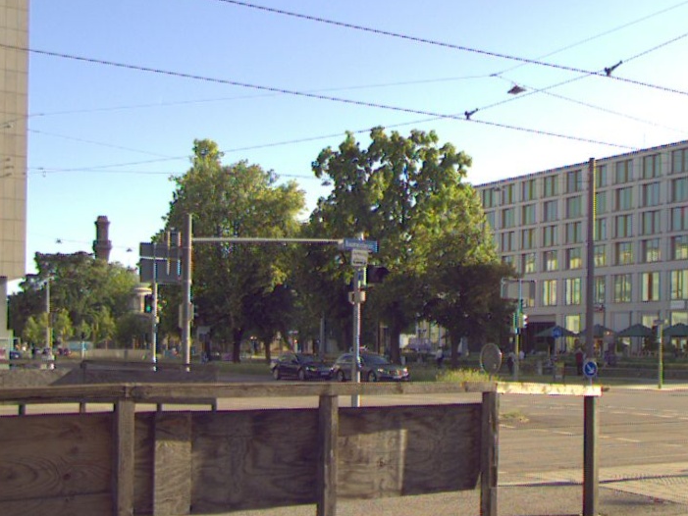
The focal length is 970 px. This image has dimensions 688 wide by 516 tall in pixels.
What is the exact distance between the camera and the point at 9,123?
3910cm

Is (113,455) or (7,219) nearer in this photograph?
(113,455)

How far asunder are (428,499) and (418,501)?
0.25 meters

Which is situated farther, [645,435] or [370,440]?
[645,435]

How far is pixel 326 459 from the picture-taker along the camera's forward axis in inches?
250

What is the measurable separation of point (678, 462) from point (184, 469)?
7.49 m

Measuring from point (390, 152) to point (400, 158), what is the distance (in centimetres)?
96

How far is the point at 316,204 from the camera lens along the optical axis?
72789mm

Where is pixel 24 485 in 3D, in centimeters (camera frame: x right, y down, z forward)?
(-184, 125, 540)

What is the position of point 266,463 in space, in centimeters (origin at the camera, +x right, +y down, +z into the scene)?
(-51, 130, 626)

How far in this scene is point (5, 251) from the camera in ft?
127

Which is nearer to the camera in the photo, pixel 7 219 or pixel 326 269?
pixel 7 219

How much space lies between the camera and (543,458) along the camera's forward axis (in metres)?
12.4

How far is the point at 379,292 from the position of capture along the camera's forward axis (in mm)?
66955

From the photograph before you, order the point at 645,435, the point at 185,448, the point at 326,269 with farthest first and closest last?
the point at 326,269 → the point at 645,435 → the point at 185,448

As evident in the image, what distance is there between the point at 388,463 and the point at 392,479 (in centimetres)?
12

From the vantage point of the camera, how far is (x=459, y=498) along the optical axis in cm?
839

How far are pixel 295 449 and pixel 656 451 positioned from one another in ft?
27.2

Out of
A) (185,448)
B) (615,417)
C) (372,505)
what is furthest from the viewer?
(615,417)

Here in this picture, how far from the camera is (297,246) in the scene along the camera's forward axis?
227 feet

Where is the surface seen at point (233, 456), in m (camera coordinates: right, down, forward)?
(-0.72, 1.23, 6.13)

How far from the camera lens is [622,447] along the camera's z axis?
1384cm

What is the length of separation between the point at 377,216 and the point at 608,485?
57.0 meters
